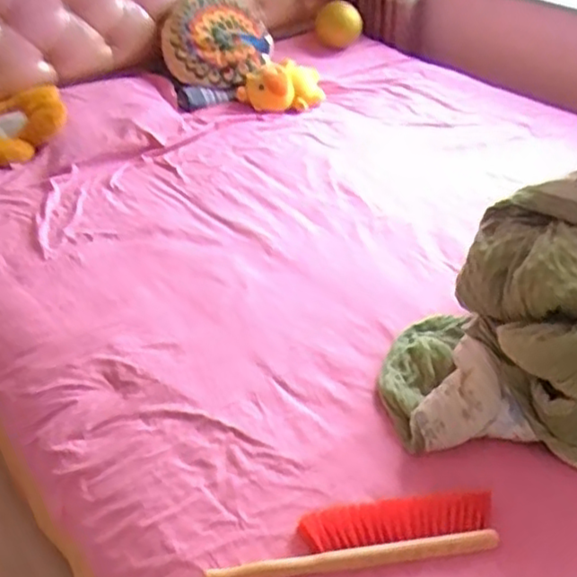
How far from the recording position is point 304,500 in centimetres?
101.0

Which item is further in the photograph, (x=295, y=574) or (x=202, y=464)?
(x=202, y=464)

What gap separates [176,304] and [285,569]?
0.661 meters

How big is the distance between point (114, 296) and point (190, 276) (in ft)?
0.558

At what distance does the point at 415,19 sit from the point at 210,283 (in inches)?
69.94

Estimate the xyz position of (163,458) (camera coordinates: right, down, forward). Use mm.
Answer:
(-205, 279, 1096)

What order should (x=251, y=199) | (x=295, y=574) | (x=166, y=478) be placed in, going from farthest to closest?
1. (x=251, y=199)
2. (x=166, y=478)
3. (x=295, y=574)

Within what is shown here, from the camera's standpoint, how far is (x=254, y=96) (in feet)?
7.240

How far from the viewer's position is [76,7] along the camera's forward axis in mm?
2127

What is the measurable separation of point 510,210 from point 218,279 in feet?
2.046

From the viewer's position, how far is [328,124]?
2194 mm

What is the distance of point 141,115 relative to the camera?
6.440 feet

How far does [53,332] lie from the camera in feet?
4.442

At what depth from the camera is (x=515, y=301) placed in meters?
1.067

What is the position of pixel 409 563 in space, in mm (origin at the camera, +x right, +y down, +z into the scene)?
(166, 376, 915)

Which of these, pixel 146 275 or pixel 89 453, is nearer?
pixel 89 453

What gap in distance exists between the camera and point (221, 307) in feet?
4.589

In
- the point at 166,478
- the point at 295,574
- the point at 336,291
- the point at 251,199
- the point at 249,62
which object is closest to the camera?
the point at 295,574

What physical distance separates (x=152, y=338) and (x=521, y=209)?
71.8 centimetres

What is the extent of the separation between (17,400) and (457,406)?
0.785 meters

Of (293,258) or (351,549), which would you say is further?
(293,258)

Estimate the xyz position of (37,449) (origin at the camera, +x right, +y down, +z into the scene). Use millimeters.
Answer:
(-449, 287, 1184)

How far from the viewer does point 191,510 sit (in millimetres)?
1003
